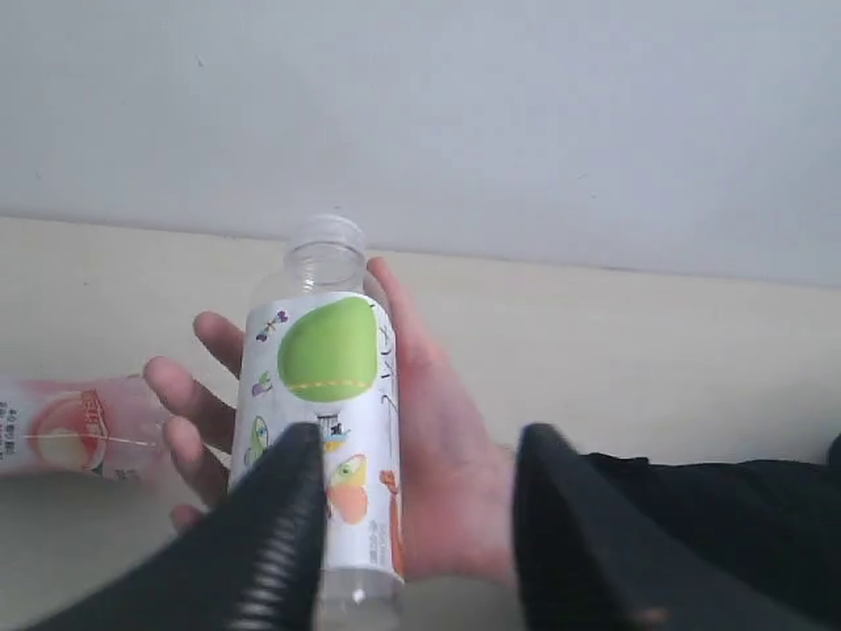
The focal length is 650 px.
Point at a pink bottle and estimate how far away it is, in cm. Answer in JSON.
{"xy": [97, 427], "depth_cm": 39.0}
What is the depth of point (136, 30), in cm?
42.6
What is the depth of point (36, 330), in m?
0.498
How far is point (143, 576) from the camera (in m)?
0.070
